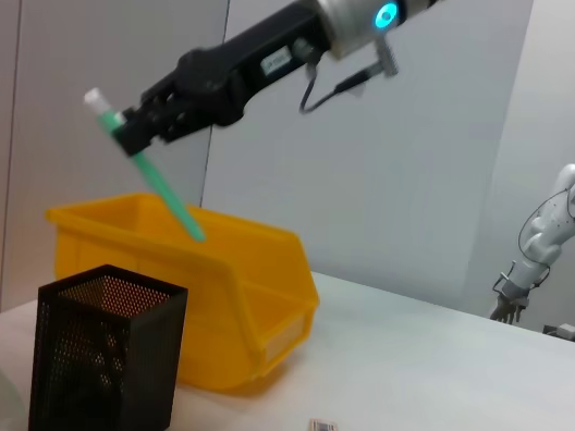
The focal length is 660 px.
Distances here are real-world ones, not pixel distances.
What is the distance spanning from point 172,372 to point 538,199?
229.7 centimetres

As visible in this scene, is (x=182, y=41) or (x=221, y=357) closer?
(x=221, y=357)

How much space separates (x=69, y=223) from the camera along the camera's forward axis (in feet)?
1.835

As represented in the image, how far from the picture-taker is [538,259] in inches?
74.85

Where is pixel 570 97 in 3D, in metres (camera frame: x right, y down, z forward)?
(1.018, -0.426, 2.425)

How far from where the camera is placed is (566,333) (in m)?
2.209

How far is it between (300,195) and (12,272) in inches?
16.92

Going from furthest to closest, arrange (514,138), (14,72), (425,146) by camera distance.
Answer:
(514,138), (425,146), (14,72)

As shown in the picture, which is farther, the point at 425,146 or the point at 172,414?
the point at 425,146

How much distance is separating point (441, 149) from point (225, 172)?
31.1 centimetres

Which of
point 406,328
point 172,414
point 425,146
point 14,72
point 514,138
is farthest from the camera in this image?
point 514,138

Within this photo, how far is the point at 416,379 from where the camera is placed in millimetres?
645

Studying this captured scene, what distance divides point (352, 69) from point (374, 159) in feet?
0.409

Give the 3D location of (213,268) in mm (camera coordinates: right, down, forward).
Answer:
(-57, 41, 515)

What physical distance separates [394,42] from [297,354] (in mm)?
443

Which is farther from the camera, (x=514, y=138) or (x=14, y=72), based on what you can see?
(x=514, y=138)

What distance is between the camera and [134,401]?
43.4 cm

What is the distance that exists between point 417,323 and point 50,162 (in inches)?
17.81

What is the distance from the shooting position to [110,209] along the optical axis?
2.088 feet

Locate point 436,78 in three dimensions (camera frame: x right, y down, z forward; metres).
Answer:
(0.193, -0.178, 0.870)

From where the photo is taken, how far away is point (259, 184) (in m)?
0.968

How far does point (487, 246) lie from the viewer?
2620mm

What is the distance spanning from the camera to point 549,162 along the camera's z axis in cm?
248.7
